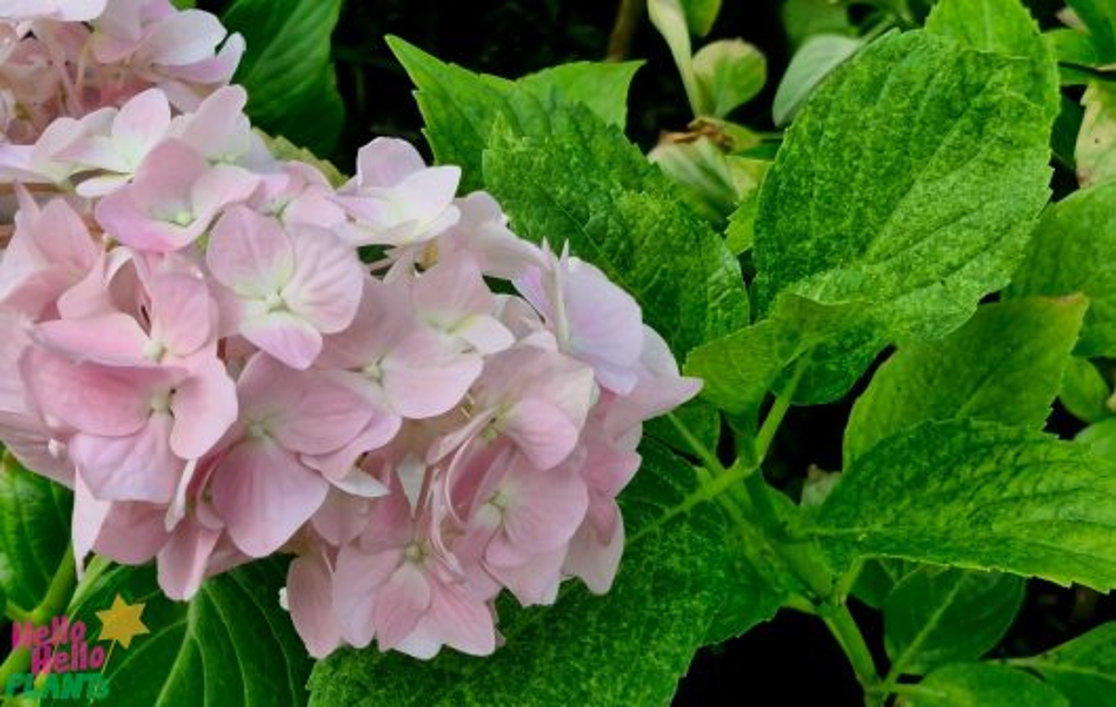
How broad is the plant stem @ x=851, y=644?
Maybe 0.006 metres.
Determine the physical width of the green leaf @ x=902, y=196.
Just about 0.064 metres.
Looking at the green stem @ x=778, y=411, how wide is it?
Approximately 0.004 metres.
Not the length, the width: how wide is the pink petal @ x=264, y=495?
Roughly 0.025 metres.
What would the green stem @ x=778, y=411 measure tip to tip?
Around 0.029 metres long.
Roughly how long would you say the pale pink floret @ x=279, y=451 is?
0.041 metres end to end.
